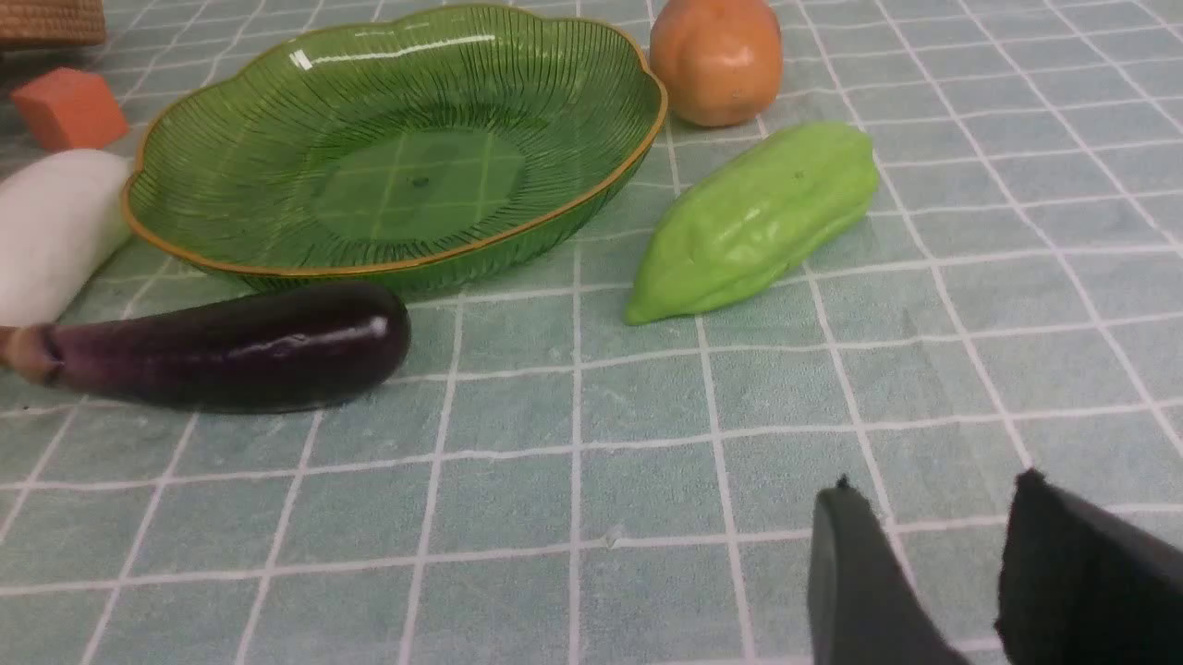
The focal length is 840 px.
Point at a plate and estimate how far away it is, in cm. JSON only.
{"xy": [397, 111], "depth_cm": 47.4}
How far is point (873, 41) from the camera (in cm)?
49.3
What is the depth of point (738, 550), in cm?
25.0
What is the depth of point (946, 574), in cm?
23.8
